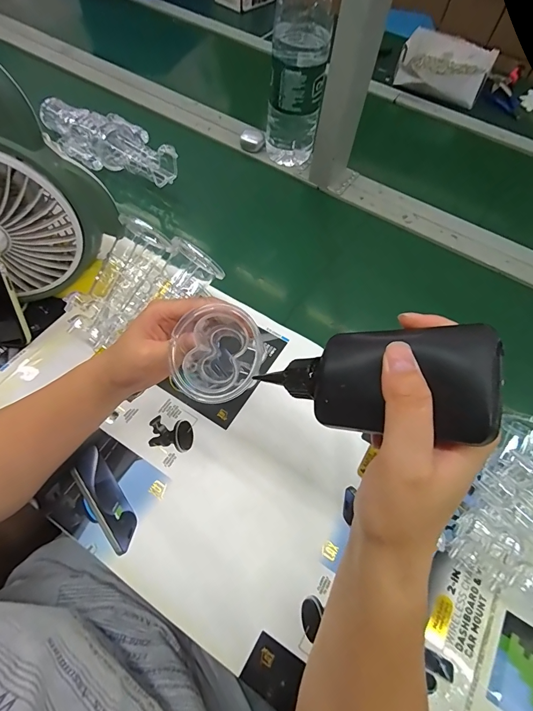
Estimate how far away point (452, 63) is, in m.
0.828
